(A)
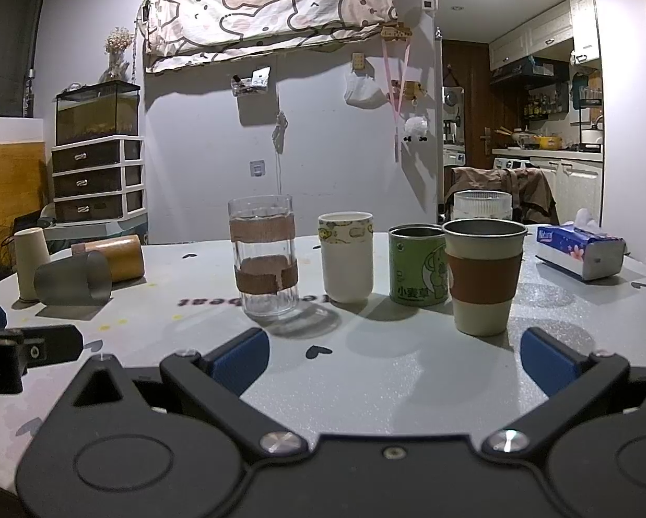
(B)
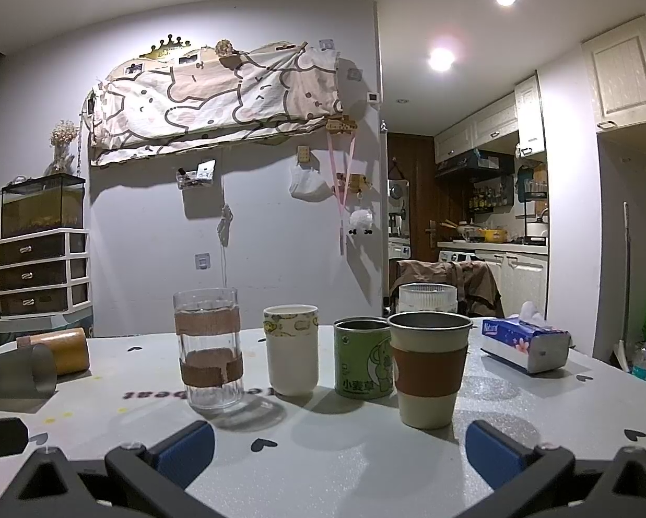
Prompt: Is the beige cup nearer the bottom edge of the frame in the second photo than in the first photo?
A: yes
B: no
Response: A

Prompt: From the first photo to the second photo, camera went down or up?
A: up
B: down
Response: A

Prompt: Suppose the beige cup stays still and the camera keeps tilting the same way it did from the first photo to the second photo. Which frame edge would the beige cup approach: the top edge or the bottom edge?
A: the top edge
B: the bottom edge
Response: B

